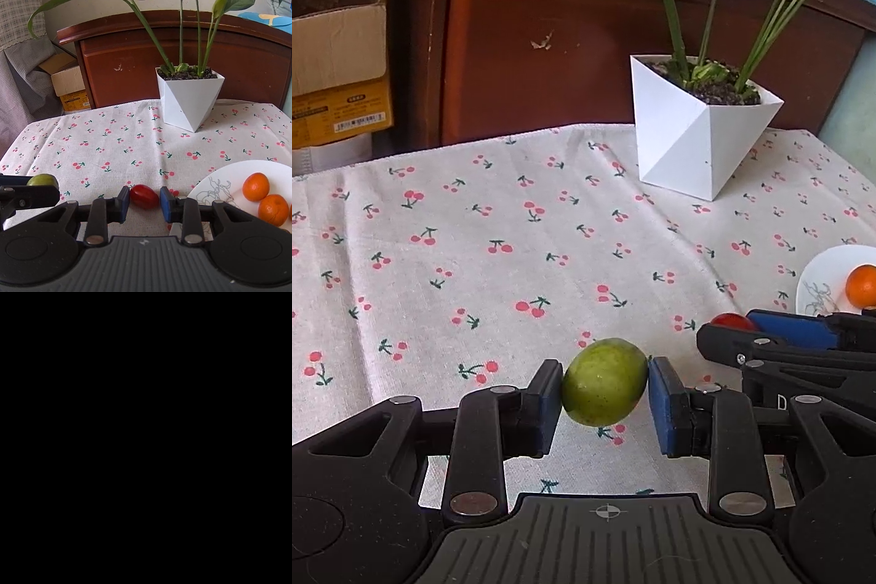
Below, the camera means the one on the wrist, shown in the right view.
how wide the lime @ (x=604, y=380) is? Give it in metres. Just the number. 0.026
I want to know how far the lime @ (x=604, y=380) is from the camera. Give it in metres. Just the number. 0.140
